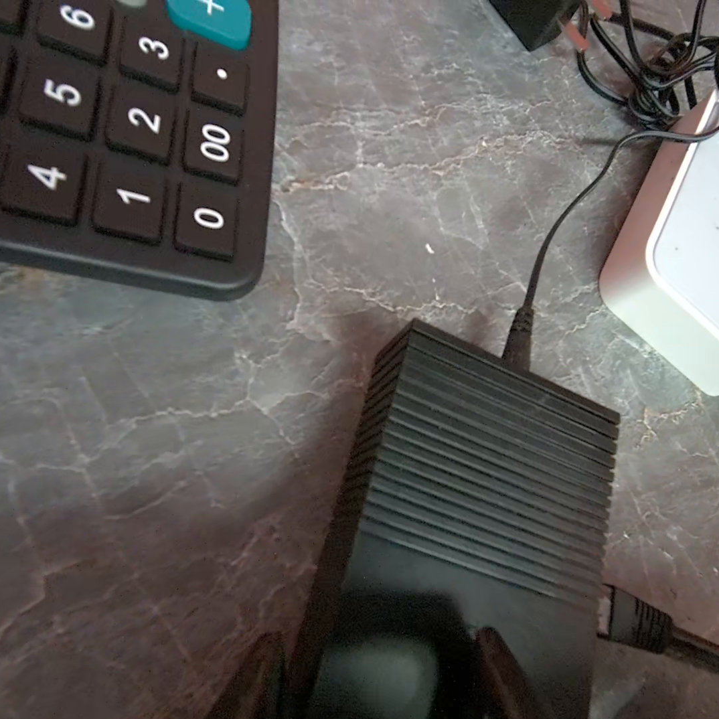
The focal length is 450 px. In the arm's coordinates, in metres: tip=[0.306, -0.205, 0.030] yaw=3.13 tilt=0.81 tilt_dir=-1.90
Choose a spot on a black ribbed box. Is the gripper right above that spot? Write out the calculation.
Black ribbed box: pixel (474, 495)
Going straight down, the gripper lands at: (374, 660)
Error right in the image ≈ 0.023 m
Error up in the image ≈ 0.032 m
Image right, in the arm's axes = (cos(yaw), sin(yaw)) = (cos(3.13), sin(3.13)) = (-1.000, 0.012)
Image up, in the arm's axes = (-sin(yaw), cos(yaw)) = (-0.012, -1.000)
Move = error right * image right + error up * image up = 0.023 * (-1.000, 0.012) + 0.032 * (-0.012, -1.000) = (-0.023, -0.032) m
New position = tip + move = (0.306, -0.205) + (-0.023, -0.032) = (0.283, -0.237) m
Length of the move = sqrt((-0.023)^2 + (-0.032)^2) = 0.039 m
Lined up (within 0.02 m)? 0.039 >= 0.02, so no
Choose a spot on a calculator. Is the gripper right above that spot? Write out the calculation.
Calculator: pixel (55, 135)
Going straight down, the gripper lands at: (374, 660)
Error right in the image ≈ -0.076 m
Error up in the image ≈ 0.107 m
Image right, in the arm's axes = (cos(yaw), sin(yaw)) = (cos(3.13), sin(3.13)) = (-1.000, 0.012)
Image up, in the arm's axes = (-sin(yaw), cos(yaw)) = (-0.012, -1.000)
Move = error right * image right + error up * image up = -0.076 * (-1.000, 0.012) + 0.107 * (-0.012, -1.000) = (0.075, -0.108) m
New position = tip + move = (0.306, -0.205) + (0.075, -0.108) = (0.381, -0.313) m
Length of the move = sqrt(0.075^2 + (-0.108)^2) = 0.131 m
Lined up (within 0.02 m)? 0.131 >= 0.02, so no
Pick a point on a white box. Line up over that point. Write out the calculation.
White box: pixel (707, 272)
Going straight down, the gripper lands at: (374, 660)
Error right in the image ≈ 0.125 m
Error up in the image ≈ 0.108 m
Image right, in the arm's axes = (cos(yaw), sin(yaw)) = (cos(3.13), sin(3.13)) = (-1.000, 0.012)
Image up, in the arm's axes = (-sin(yaw), cos(yaw)) = (-0.012, -1.000)
Move = error right * image right + error up * image up = 0.125 * (-1.000, 0.012) + 0.108 * (-0.012, -1.000) = (-0.126, -0.106) m
New position = tip + move = (0.306, -0.205) + (-0.126, -0.106) = (0.180, -0.311) m
Length of the move = sqrt((-0.126)^2 + (-0.106)^2) = 0.165 m
Lined up already (within 0.02 m)? 0.165 >= 0.02, so no
